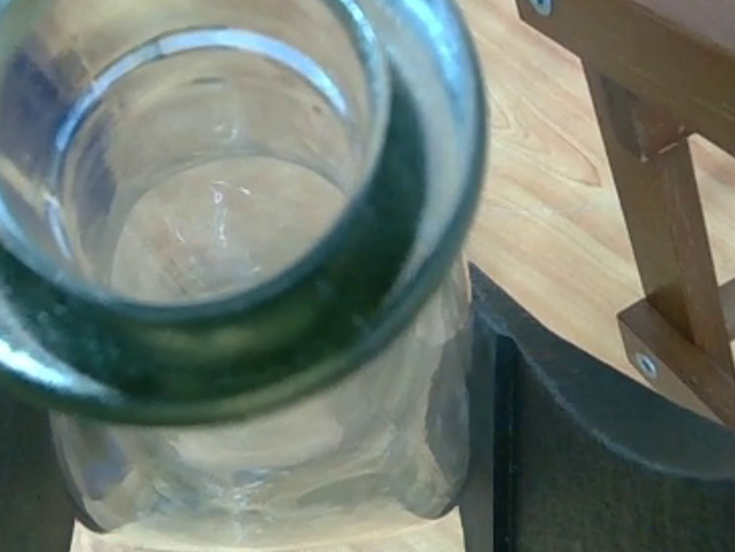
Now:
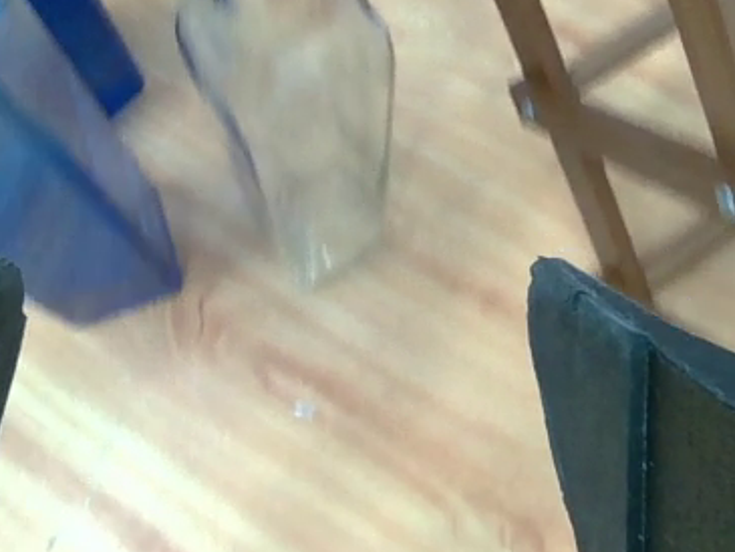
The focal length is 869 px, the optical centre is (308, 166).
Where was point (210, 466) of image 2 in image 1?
out of view
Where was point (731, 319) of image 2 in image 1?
out of view
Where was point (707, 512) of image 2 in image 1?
on the gripper
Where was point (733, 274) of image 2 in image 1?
out of view
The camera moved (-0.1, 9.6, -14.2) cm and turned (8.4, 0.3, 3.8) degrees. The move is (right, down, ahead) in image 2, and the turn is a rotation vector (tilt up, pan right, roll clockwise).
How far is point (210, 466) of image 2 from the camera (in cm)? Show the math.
Match in image 1: out of view, so can't triangulate
Depth ≈ 38.8 cm
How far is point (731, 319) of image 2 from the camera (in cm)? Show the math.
Match in image 1: out of view, so can't triangulate
Depth ≈ 39.3 cm
